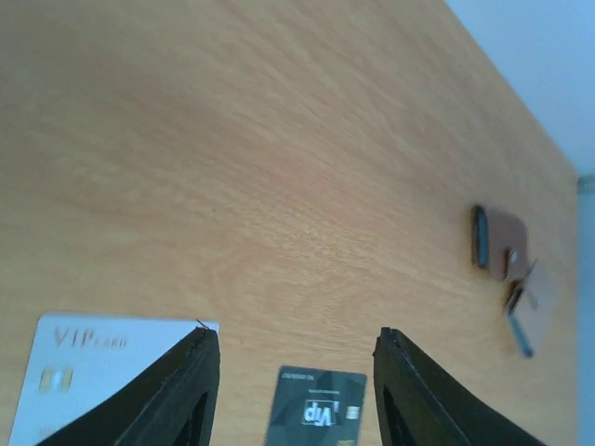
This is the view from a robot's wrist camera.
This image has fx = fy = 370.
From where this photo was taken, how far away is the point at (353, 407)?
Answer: 26.6 cm, roughly.
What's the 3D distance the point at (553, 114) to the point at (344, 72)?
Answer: roughly 43.8 cm
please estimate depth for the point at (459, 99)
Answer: I'd say 40.9 cm.
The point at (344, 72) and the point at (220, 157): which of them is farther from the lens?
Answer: The point at (344, 72) is the farther one.
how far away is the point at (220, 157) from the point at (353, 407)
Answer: That's roughly 20.2 cm.
